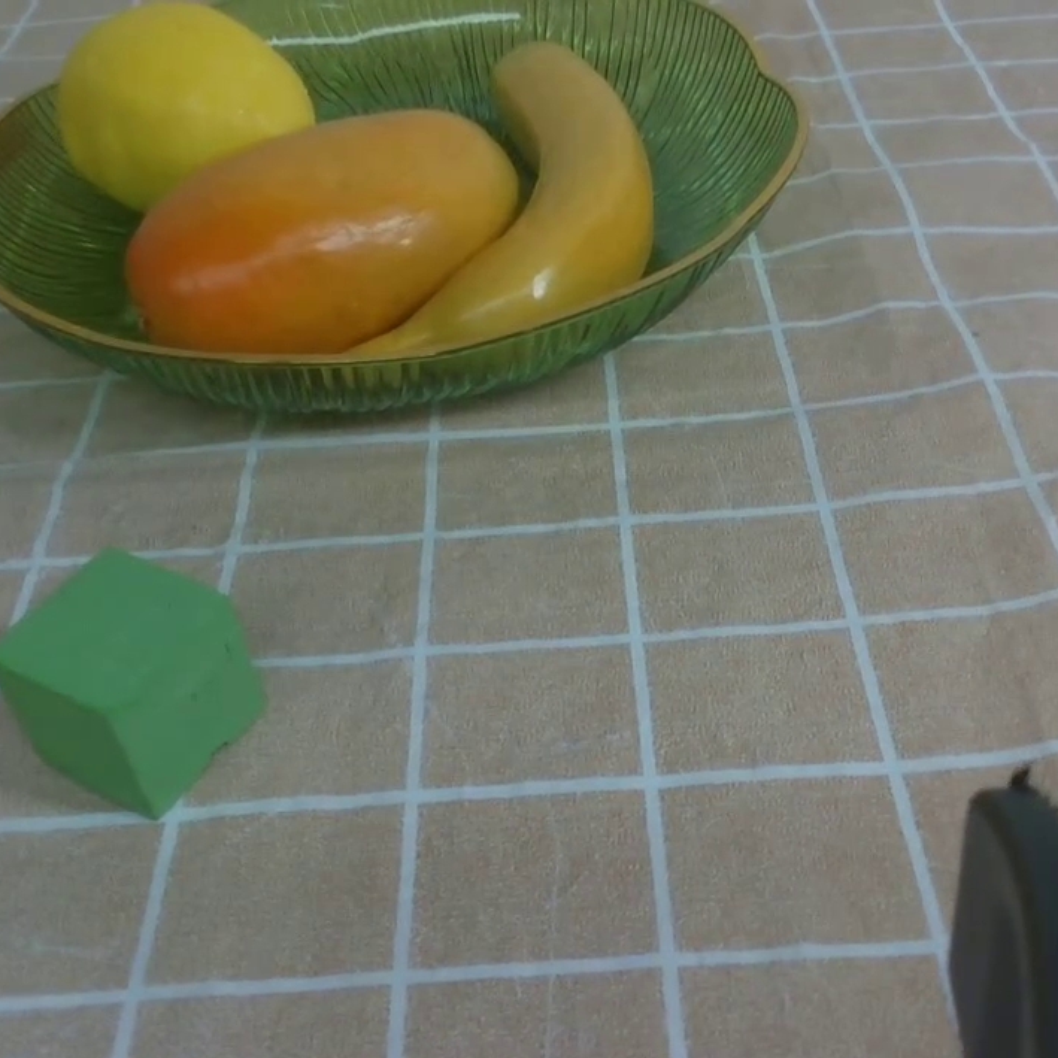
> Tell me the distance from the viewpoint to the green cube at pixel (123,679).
25.5 centimetres
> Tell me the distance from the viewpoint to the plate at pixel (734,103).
42.3 centimetres
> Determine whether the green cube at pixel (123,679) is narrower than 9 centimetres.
yes
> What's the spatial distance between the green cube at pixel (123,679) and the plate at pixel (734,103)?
27.4 centimetres
